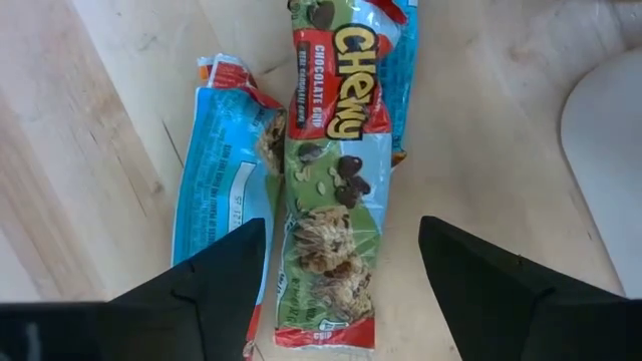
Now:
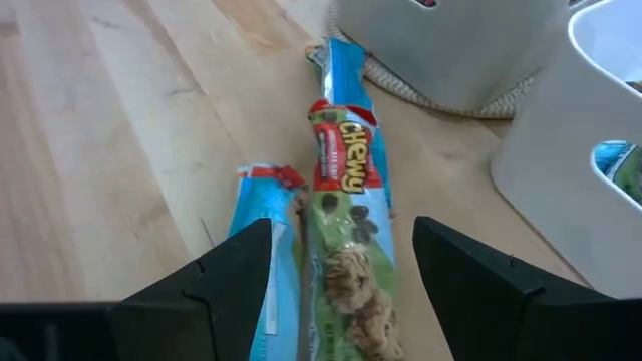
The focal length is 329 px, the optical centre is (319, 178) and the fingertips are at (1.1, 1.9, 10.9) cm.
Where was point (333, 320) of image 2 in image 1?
[300, 276]
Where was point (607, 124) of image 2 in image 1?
out of view
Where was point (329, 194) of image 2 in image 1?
[308, 143]
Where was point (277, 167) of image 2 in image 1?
[249, 72]
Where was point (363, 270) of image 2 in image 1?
[340, 237]
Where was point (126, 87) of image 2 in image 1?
out of view
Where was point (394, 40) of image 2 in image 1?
out of view
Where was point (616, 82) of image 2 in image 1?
out of view
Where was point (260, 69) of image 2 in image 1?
out of view
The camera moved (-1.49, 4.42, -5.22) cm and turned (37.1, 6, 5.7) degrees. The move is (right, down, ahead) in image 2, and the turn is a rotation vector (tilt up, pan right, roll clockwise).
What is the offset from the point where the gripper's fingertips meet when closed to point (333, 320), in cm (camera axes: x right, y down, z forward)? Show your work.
Same point in image 1: (300, 276)
Lens distortion: small
With the camera's turn undone = (300, 276) rotated by (-37.1, -6, -5.7) degrees = (272, 636)
Disparity in y = 636 - 320 = 316 px
Pixels from centre = 636 - 178 = 458 px
Depth = (focal length × move down - pixels from centre × move ahead) / disparity = (329 × 4.42 - 458 × (-5.22)) / 316 = (1454.18 - (-2390.76)) / 316 = 3844.94 / 316 = 12.2 cm
Right of the camera = (x - centre x) × depth / focal length = (333 - 319) × 12.2 / 329 = 0.5 cm
Down from the camera = (y - centre y) × depth / focal length = (320 - 178) × 12.2 / 329 = 5.3 cm
From the fingertips = (right, down, depth) - fingertips = (0.5, 5.3, 12.2) - (1.1, 1.9, 10.9) = (-0.6, 3.4, 1.3) cm
If I closed now, would that point be between the fingertips? no
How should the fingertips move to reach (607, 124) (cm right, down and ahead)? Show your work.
Same point in image 1: out of view, so can't triangulate
Estimated depth ≈ 10.6 cm
Right of the camera = (x - centre x) × depth / focal length = (607 - 319) × 10.6 / 329 = 9.3 cm
Down from the camera = (y - centre y) × depth / focal length = (124 - 178) × 10.6 / 329 = -1.7 cm
From the fingertips = (right, down, depth) - fingertips = (9.3, -1.7, 10.6) - (1.1, 1.9, 10.9) = (8.2, -3.6, -0.3) cm
If I closed now, would that point be between the fingertips? no
